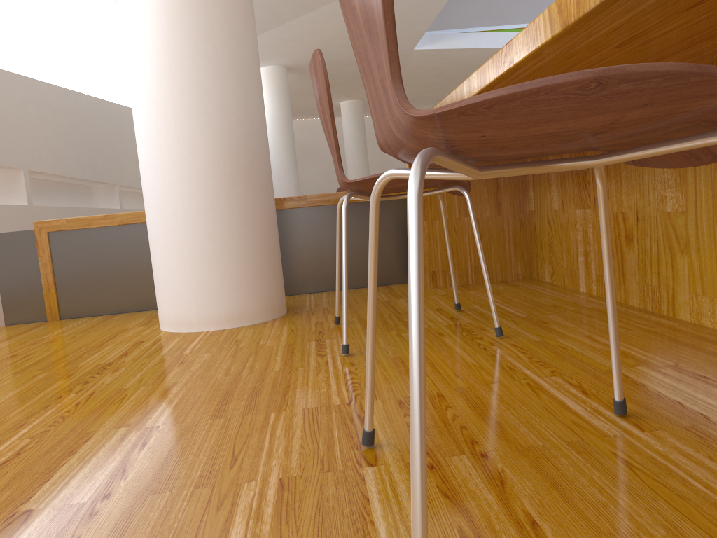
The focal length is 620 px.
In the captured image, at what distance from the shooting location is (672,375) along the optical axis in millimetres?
1040

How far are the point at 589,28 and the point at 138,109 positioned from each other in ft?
4.80

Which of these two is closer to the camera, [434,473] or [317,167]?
[434,473]

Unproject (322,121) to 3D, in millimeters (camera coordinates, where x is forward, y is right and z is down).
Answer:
(1536, -89, -365)

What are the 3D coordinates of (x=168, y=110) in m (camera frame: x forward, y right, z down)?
(1.87, -0.57, -0.48)

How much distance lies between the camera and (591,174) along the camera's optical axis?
184 cm

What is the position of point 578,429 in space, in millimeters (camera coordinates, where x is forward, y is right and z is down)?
(848, 301, 219)

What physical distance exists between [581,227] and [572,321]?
0.50 m

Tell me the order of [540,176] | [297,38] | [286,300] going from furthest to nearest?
[297,38]
[286,300]
[540,176]

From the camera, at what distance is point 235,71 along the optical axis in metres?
1.92

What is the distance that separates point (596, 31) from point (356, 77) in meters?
9.48

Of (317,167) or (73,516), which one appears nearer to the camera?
(73,516)

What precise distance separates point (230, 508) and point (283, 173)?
8443 millimetres

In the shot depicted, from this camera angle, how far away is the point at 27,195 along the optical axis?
14.8 ft

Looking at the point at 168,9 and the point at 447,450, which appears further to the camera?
the point at 168,9

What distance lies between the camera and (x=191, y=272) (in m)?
1.91

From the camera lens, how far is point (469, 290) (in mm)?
2254

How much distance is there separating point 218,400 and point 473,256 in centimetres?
146

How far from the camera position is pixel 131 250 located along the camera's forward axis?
2549 mm

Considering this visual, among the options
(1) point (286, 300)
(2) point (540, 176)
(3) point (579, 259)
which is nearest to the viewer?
(3) point (579, 259)

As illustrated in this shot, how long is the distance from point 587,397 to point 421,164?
0.65 m

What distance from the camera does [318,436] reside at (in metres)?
0.92

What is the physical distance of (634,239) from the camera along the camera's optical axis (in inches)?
64.0
